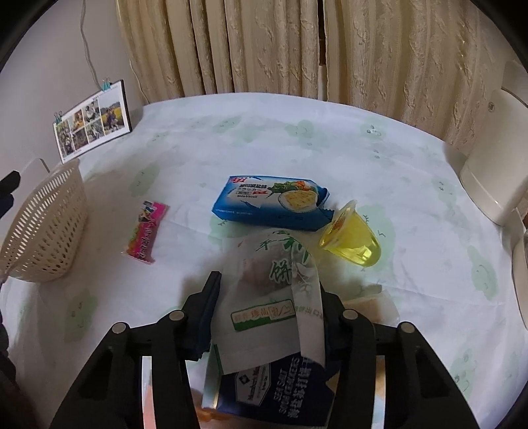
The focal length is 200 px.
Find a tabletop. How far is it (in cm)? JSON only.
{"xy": [231, 132], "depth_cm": 28.7}
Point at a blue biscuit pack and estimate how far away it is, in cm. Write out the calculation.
Position in the image: (271, 205)
Edges: (219, 195), (324, 207)
Apparent size = sqrt((324 - 219)**2 + (207 - 195)**2) = 106 px
True size ~ 8.8 cm
Depth = focal length * true size / apparent size = 200 * 8.8 / 106 = 16.6 cm
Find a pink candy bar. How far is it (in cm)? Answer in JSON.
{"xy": [147, 231], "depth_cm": 16.3}
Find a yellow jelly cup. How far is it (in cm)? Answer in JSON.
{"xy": [353, 238], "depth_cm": 12.5}
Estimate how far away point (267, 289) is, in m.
0.096
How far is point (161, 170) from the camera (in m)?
0.243
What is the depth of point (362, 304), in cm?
10.9
